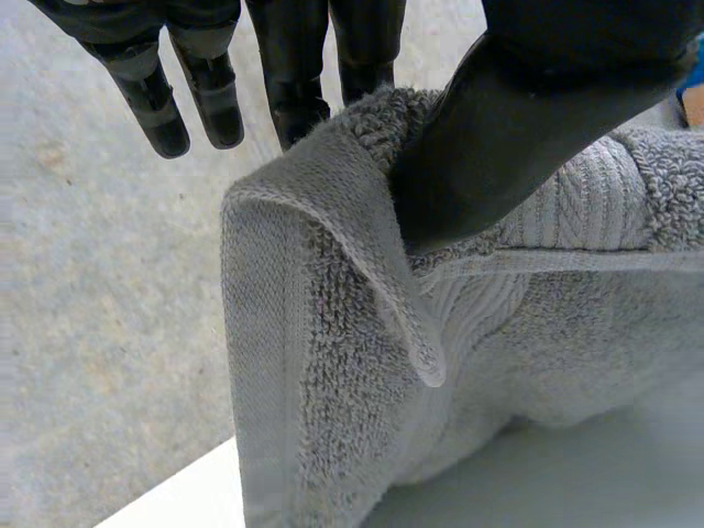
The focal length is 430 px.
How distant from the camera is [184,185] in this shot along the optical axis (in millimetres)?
563

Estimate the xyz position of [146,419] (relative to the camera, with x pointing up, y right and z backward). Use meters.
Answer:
(-0.188, -0.255, -0.530)

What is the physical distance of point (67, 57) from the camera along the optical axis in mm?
502

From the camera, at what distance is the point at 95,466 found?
0.502 m

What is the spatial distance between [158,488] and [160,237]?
30.9 cm

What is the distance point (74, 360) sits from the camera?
1.628 ft

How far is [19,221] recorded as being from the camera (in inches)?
18.73

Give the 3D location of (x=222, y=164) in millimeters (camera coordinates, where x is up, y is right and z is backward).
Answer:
(141, -178, -589)

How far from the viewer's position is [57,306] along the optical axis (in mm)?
491

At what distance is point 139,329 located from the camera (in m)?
0.530

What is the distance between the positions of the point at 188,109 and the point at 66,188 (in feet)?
0.588

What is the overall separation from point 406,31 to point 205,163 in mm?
440

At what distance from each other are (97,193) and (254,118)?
0.230 meters

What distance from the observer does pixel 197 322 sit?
1.850 ft

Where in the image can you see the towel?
(353, 362)
